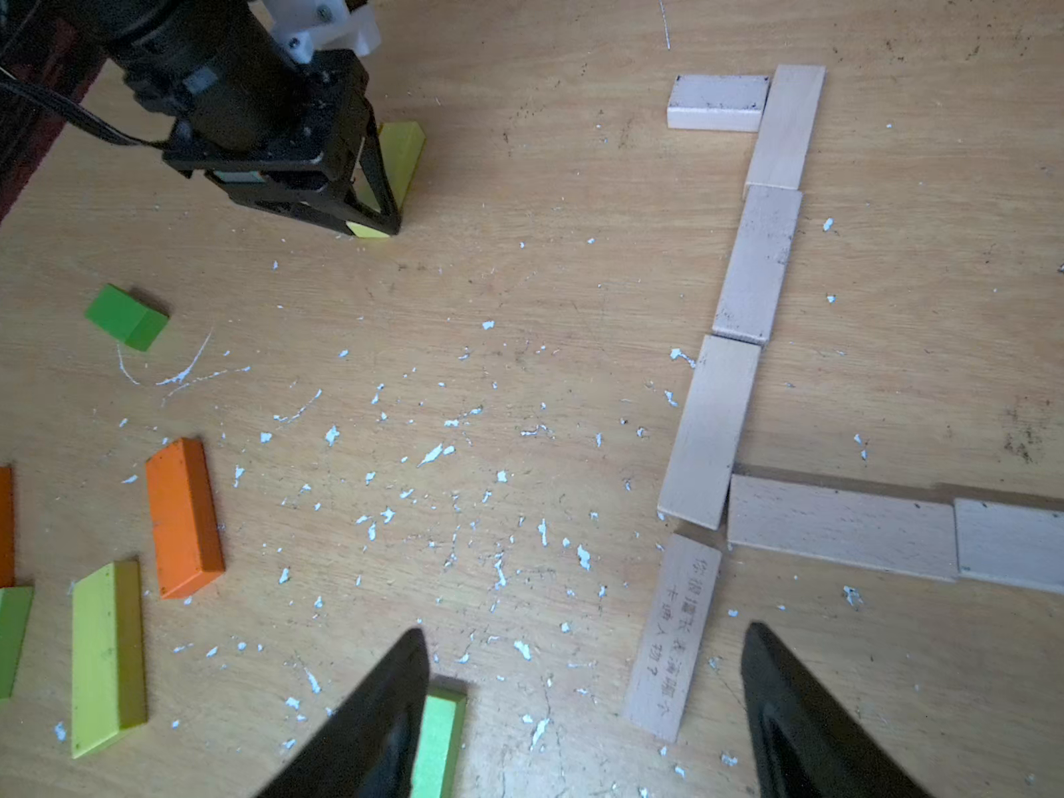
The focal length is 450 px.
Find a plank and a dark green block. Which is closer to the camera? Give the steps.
Plank: at (666, 655), depth ≈ 19.4 cm
Dark green block: at (134, 322), depth ≈ 33.1 cm
Comparison: 19.4 < 33.1
Closer: plank
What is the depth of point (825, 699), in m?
0.073
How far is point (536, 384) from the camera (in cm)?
26.3
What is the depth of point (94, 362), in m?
0.346
